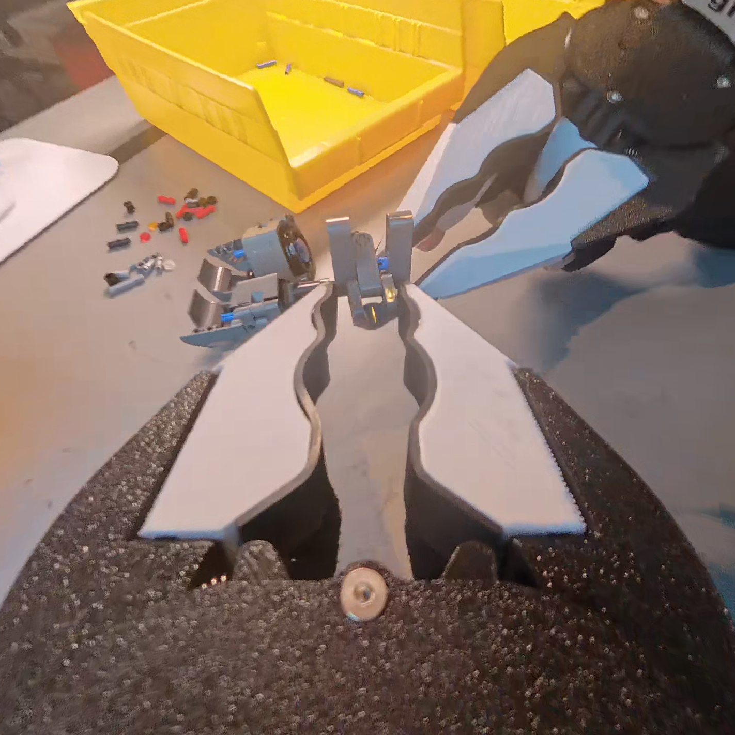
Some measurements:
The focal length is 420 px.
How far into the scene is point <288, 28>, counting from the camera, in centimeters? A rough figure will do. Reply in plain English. Somewhere near 45 cm.
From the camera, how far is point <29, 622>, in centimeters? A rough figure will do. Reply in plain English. Its depth is about 6 cm.
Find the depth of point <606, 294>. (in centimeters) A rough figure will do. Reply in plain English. Approximately 26 cm.
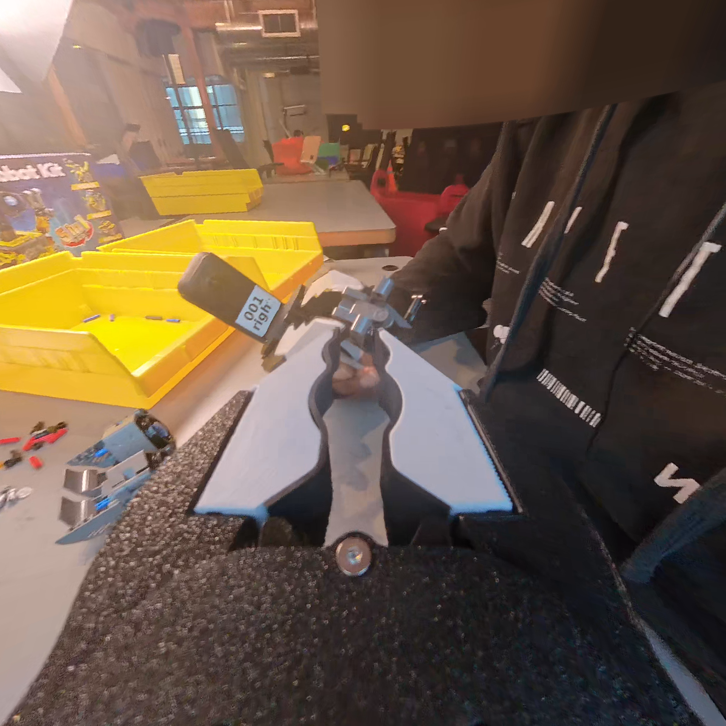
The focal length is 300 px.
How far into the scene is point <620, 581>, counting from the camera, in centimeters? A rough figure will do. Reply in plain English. Somewhere near 15 cm.
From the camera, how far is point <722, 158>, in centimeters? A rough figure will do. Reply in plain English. Its depth is about 13 cm.
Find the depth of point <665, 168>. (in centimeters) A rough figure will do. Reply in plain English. Approximately 15 cm.
